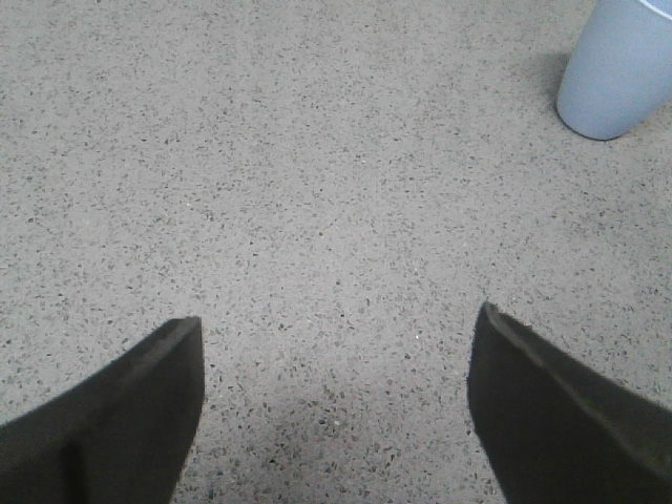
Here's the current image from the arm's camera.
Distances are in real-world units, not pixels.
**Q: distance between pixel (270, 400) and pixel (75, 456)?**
19.2 centimetres

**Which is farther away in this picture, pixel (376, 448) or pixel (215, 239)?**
Pixel (215, 239)

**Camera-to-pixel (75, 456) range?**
6.8 centimetres

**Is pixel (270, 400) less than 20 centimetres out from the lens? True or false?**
False

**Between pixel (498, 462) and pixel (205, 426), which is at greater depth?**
Pixel (205, 426)

